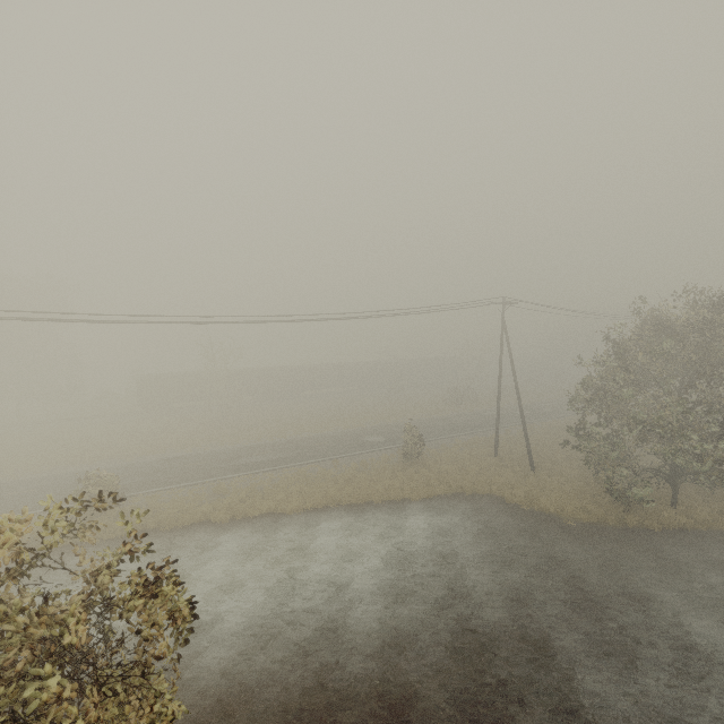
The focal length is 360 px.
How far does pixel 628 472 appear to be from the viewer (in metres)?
19.2

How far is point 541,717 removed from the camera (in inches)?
367

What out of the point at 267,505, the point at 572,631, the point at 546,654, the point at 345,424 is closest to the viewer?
the point at 546,654

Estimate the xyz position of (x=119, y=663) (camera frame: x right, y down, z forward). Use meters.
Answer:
(-3.97, 4.94, 5.93)

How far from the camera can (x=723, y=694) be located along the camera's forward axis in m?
9.83

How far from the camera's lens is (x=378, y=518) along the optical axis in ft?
65.0

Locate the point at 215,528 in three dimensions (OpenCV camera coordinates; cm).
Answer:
(-772, 879, 1908)

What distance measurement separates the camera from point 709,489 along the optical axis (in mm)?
20031

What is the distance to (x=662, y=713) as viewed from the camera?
9367mm

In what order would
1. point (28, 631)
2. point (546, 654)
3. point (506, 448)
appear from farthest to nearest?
1. point (506, 448)
2. point (546, 654)
3. point (28, 631)

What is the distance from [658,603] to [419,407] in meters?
34.0

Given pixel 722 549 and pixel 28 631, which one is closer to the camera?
pixel 28 631

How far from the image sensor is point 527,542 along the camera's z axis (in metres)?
17.1

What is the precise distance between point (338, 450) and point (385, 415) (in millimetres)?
14203

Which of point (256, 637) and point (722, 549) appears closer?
point (256, 637)

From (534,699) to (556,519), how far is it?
10838mm

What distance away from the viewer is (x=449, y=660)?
36.2 feet

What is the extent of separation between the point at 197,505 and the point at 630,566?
71.7 feet

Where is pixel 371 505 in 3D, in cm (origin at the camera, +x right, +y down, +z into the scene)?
(57, 841, 2128)

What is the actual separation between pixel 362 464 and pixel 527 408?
27551 millimetres

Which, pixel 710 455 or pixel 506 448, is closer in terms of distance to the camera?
pixel 710 455

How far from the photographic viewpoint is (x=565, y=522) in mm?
18719

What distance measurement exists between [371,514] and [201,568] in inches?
345
